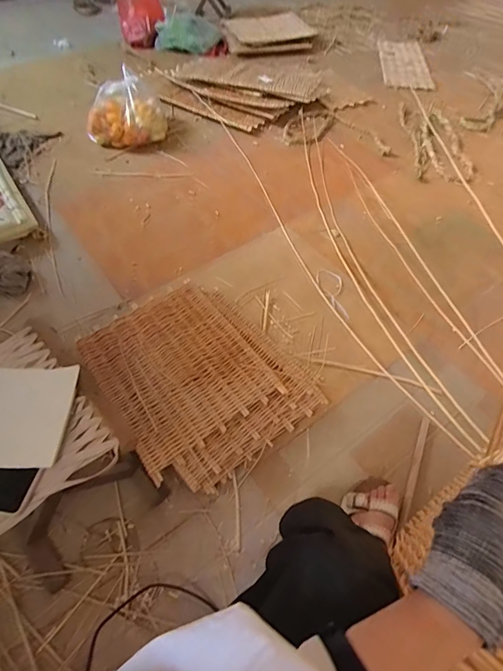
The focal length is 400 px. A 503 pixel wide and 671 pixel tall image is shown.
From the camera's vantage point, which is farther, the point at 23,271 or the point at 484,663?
the point at 23,271

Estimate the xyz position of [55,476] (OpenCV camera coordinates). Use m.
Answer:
(-0.264, 0.190, 0.532)

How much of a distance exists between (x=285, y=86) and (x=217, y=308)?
111.2 cm

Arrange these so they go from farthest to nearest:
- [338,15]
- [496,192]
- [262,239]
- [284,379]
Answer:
[338,15] → [496,192] → [262,239] → [284,379]

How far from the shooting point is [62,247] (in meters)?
1.168

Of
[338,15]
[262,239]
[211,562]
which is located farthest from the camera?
[338,15]

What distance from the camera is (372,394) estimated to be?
0.941 m

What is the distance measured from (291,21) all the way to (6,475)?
2368mm

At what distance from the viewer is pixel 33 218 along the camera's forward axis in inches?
47.28

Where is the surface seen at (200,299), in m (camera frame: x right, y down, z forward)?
(-0.133, -0.094, 1.038)

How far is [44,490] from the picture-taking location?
523 millimetres

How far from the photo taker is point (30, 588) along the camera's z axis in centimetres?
68.4

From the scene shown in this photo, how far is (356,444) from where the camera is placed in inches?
34.68

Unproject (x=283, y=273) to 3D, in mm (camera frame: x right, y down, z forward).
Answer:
(95, -183, 1159)

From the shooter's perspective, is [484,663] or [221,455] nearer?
[484,663]

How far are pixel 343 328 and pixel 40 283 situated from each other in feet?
2.725

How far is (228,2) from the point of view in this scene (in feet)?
6.873

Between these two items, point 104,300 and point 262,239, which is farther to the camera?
point 262,239

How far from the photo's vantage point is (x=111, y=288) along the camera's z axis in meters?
1.140

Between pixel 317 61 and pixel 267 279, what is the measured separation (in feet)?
4.370

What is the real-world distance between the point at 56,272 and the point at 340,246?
84.5cm

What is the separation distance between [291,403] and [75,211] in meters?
0.926

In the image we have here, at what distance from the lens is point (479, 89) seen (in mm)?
1727
